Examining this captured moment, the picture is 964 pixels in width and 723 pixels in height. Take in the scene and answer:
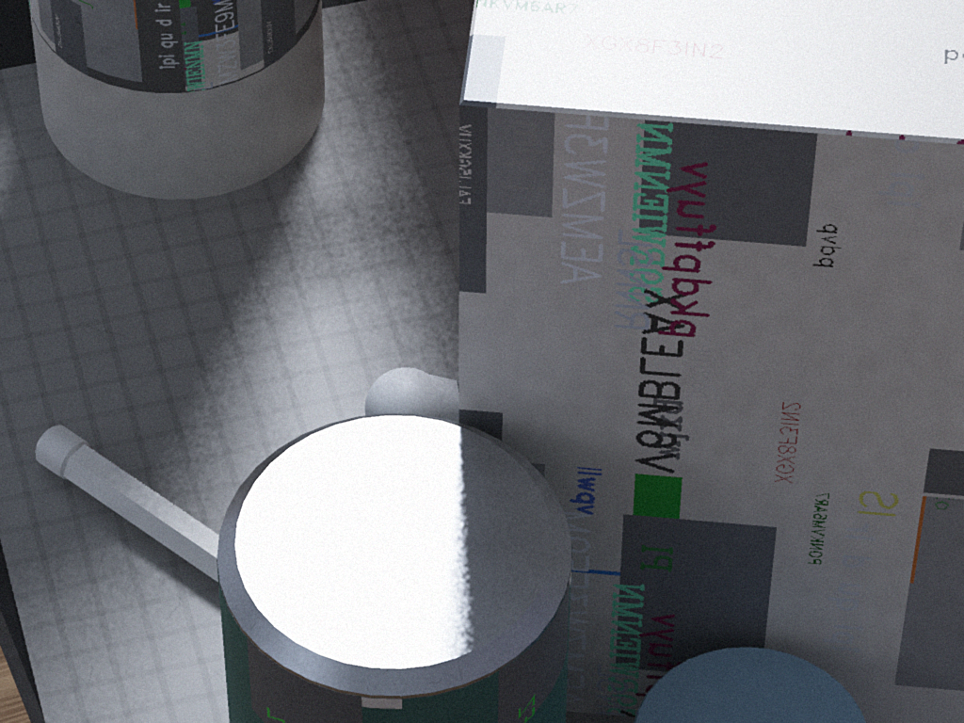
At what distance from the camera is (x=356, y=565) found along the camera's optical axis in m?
0.80

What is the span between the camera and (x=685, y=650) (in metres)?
0.89

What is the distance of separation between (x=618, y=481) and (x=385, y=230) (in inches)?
7.30

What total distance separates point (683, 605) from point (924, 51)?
16.4 cm

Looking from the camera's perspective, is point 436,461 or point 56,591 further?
point 56,591

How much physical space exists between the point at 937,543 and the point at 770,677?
0.05 m

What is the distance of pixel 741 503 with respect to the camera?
0.85 meters

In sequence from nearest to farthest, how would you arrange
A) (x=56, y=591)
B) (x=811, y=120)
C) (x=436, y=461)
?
(x=811, y=120), (x=436, y=461), (x=56, y=591)

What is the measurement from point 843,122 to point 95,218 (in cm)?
30.9

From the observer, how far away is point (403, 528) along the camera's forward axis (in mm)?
810

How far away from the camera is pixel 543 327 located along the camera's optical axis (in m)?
0.81

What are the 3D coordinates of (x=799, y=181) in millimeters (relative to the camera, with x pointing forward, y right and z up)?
(766, 63, 36)

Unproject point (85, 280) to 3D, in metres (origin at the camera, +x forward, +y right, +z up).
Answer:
(1.000, -0.102, 0.021)

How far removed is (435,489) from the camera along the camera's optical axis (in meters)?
0.82

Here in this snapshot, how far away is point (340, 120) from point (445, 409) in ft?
0.38

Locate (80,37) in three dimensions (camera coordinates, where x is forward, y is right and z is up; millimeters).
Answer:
(981, -101, 82)

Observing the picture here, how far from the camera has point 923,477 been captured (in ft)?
2.73

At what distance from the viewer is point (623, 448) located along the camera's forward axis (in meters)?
0.84

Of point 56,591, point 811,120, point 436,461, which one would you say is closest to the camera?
point 811,120

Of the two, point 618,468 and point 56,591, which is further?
point 56,591

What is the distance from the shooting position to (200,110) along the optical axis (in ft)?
3.26

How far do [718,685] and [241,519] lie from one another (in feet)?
0.41
